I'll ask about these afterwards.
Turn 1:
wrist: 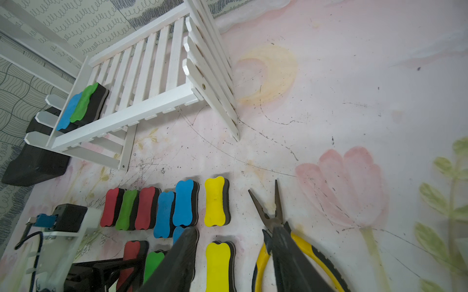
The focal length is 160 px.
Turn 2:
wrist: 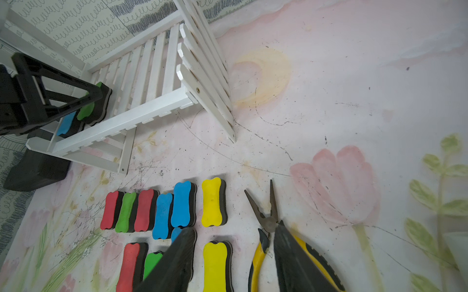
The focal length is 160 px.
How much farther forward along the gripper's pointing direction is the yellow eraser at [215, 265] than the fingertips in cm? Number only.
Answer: 7.1
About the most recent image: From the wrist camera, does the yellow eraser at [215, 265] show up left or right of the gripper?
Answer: left
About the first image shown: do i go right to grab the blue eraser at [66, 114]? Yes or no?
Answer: no
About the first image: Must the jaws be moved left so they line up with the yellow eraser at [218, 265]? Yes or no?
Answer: yes
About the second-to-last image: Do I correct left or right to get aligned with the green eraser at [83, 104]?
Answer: left
